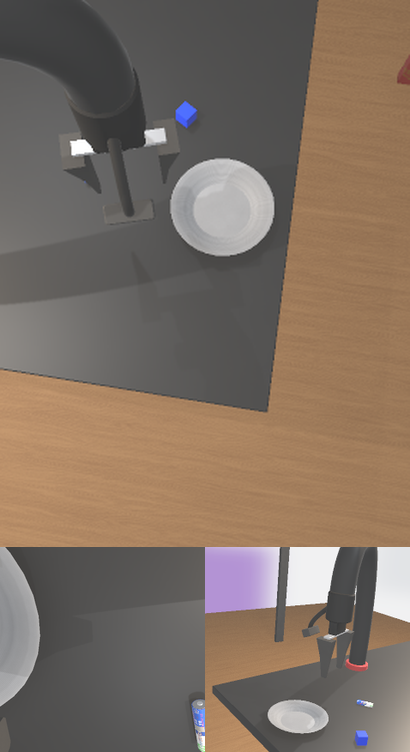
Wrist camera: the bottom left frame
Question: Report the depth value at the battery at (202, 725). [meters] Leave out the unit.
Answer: 0.24

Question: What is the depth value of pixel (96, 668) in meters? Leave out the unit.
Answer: 0.24

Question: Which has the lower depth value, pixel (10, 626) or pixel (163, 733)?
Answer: pixel (10, 626)

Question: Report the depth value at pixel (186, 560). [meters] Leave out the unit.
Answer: 0.20

